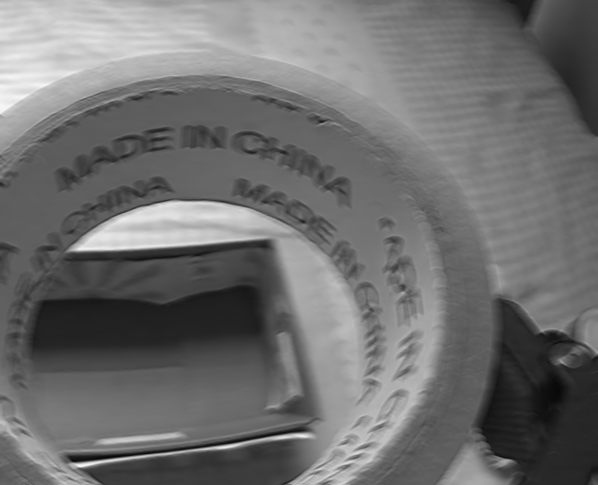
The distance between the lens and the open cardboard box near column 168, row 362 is 489 mm.
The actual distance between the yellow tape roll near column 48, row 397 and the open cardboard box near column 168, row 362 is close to 119 mm.
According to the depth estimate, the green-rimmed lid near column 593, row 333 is 537 mm from the camera.
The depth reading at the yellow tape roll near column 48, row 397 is 444 mm.
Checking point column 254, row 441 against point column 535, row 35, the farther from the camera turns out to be point column 535, row 35.
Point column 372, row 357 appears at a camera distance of 113 mm.
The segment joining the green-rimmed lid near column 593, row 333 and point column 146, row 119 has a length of 590 mm.
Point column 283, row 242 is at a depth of 575 mm.
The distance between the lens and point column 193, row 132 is 105 mm.
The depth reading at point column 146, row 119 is 99 mm.
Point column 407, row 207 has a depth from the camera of 97 mm.
